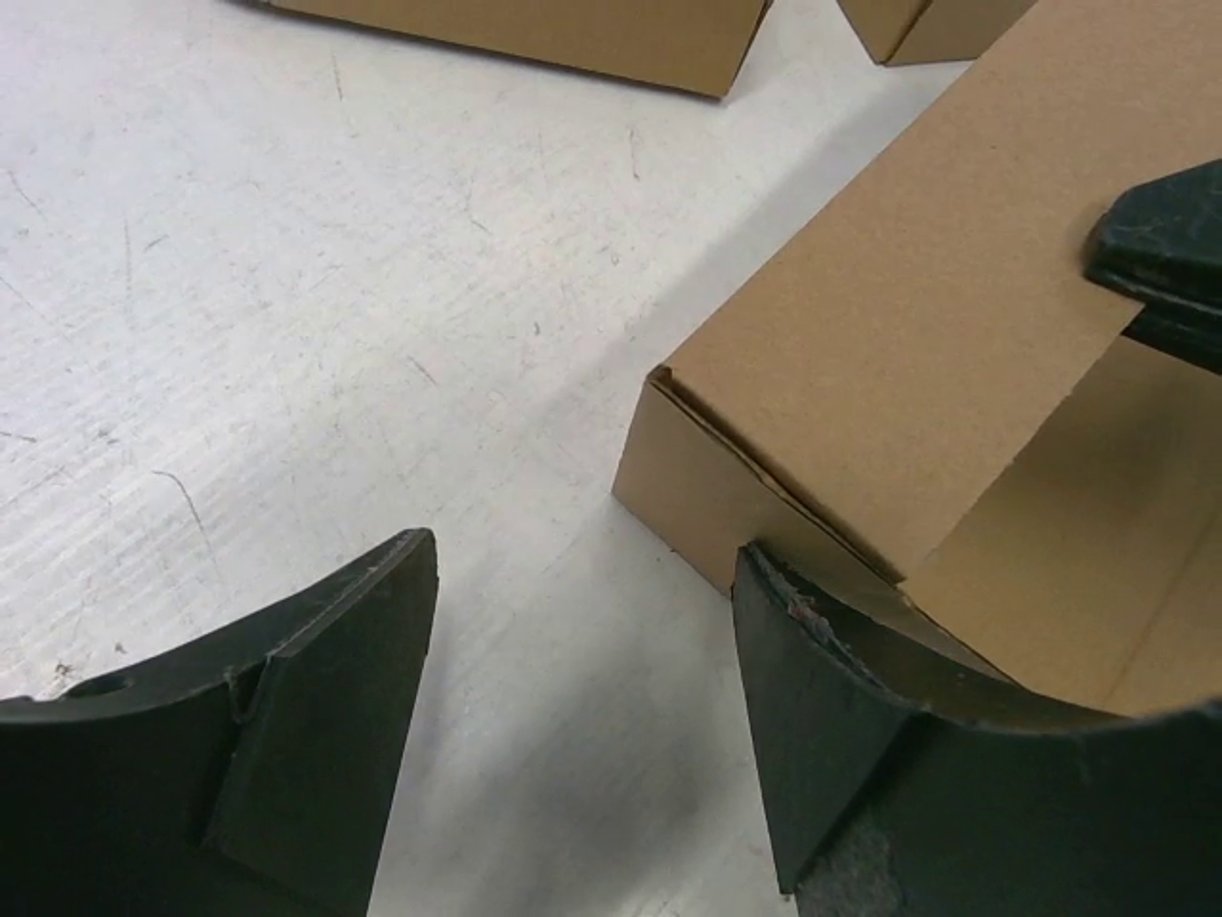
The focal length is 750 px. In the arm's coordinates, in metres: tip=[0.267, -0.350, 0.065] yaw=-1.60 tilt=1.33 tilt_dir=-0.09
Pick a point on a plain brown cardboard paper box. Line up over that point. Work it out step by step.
Plain brown cardboard paper box: pixel (919, 405)
Spot straight below the gripper: (550, 611)
Offset right in the image ≈ 0.045 m
Offset up in the image ≈ 0.010 m
Image right, in the arm's axes = (cos(yaw), sin(yaw)) = (cos(-1.60), sin(-1.60)) = (-0.029, -1.000)
Image up, in the arm's axes = (-sin(yaw), cos(yaw)) = (1.000, -0.029)
Move = offset right · image right + offset up · image up = 0.045 · (-0.029, -1.000) + 0.010 · (1.000, -0.029) = (0.009, -0.045) m
Goal = tip + move = (0.267, -0.350) + (0.009, -0.045) = (0.276, -0.395) m
Distance to move = √(0.009² + (-0.045)²) = 0.046 m
Already lined up (within 0.02 m)? 0.046 ≥ 0.02, so no
